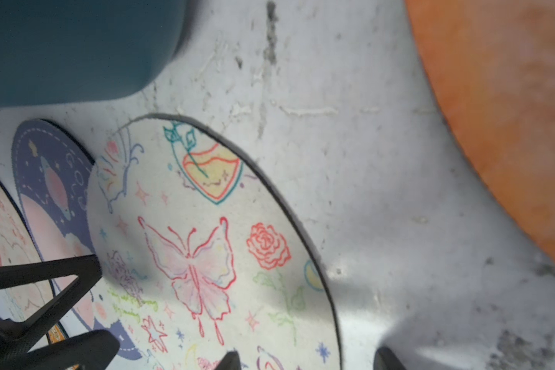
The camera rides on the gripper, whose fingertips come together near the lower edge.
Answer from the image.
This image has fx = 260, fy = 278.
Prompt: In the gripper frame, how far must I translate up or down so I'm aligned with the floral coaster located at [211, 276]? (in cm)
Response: up by 0.5 cm

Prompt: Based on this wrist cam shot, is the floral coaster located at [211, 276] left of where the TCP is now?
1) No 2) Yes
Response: 2

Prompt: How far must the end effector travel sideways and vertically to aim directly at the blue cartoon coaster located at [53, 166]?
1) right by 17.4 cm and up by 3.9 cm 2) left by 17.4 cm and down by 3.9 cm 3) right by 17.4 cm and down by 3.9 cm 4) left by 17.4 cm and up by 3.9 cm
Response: 4

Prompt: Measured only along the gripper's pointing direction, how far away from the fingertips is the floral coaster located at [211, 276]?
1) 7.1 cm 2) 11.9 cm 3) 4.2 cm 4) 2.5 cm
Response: 3

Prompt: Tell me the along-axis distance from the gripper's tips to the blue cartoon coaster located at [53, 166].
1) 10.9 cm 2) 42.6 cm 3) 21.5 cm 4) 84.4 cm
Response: 1

